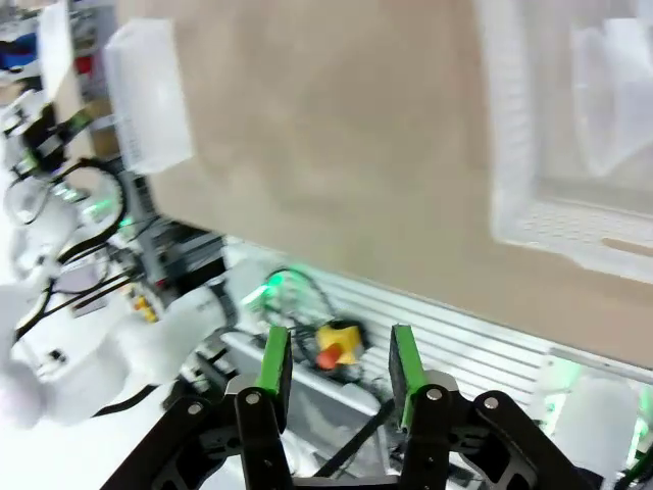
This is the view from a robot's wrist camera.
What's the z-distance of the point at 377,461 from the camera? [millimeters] about 816 millimeters
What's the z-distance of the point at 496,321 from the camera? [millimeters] about 362 millimeters
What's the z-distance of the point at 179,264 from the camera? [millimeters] about 1913 millimeters
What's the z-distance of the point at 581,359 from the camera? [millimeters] about 430 millimeters
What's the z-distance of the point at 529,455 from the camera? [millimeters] about 73 millimeters
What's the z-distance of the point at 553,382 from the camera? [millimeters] about 466 millimeters
